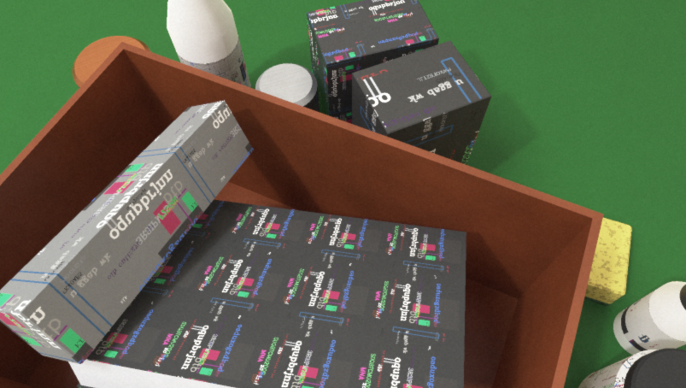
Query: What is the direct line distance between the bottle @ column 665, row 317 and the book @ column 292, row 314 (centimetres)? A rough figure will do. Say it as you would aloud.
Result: Twenty-nine centimetres.
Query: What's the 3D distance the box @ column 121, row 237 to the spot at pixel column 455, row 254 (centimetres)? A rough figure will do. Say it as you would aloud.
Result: Twenty-two centimetres.
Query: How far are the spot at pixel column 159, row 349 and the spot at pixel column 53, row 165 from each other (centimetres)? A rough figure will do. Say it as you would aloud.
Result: Eighteen centimetres.
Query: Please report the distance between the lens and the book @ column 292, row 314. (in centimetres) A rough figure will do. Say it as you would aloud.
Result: Thirty-one centimetres.
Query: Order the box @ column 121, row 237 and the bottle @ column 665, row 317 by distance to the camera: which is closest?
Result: The box.
